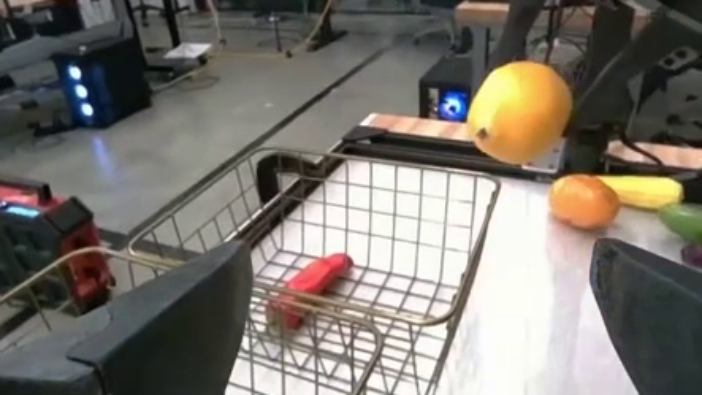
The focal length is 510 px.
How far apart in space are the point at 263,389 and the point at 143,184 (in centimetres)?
238.5

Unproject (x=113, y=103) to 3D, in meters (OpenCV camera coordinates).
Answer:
(-1.530, -0.607, 3.350)

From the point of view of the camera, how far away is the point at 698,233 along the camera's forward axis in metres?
0.546

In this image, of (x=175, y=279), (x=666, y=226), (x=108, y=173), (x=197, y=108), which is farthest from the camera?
(x=197, y=108)

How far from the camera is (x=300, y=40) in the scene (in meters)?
4.867

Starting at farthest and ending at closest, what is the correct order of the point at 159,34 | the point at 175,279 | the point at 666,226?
1. the point at 159,34
2. the point at 666,226
3. the point at 175,279

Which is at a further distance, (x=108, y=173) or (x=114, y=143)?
(x=114, y=143)

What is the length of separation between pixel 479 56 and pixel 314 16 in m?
3.354

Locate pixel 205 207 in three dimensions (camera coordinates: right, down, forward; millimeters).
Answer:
(-658, 41, 2366)

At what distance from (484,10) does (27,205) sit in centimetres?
174.3

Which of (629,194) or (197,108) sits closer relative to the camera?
(629,194)

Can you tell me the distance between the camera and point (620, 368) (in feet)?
1.442

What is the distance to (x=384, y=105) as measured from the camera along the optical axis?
11.073 ft

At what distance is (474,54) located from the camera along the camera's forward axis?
2.037 meters

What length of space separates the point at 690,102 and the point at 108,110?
11.469 ft

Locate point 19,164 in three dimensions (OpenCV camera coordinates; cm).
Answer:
(-184.6, -18.9, 292.7)

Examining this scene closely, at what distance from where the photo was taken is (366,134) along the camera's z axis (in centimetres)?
88.4

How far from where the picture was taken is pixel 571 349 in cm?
46.3

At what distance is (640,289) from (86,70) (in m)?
3.624

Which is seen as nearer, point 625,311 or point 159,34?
point 625,311

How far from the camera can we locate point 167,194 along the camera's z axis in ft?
8.287

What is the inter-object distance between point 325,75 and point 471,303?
144.05 inches

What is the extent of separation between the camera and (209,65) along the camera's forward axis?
4457 millimetres
